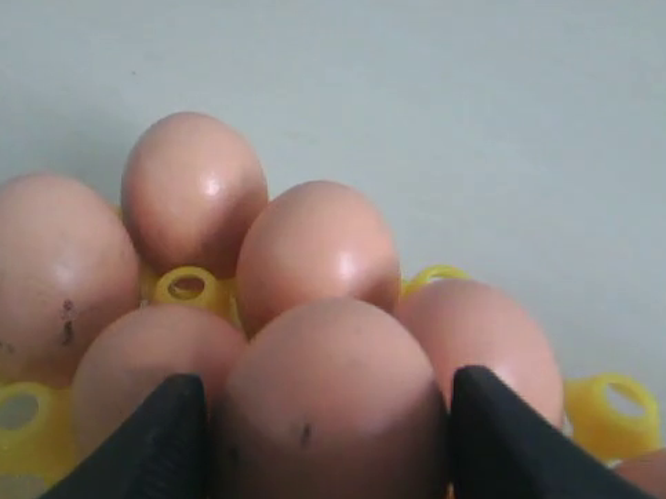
Q1. Work out how far the faintly speckled brown egg at (328, 473) is from the camera's viewpoint. [centimetres] Tell me briefly.
A1. Looks like 10.1 cm.

Q2. Give me the depth of pixel (230, 343). [centimetres] Tell me briefly.
A2. Looks like 14.1 cm.

Q3. Pixel (8, 59) farther than pixel (294, 495) by (centimetres)? Tell me briefly.
A3. 22.3 cm more distance.

Q4. Of the two, pixel (53, 273) and pixel (217, 365), which one is farther back? Tell me briefly.
A4. Pixel (53, 273) is further.

Q5. What depth does the camera see pixel (294, 192) at (centimetres)? Tell me briefly.
A5. That's 16.6 cm.

Q6. Pixel (15, 196) — depth (centimetres)? Tell me briefly.
A6. Depth: 16.2 cm.

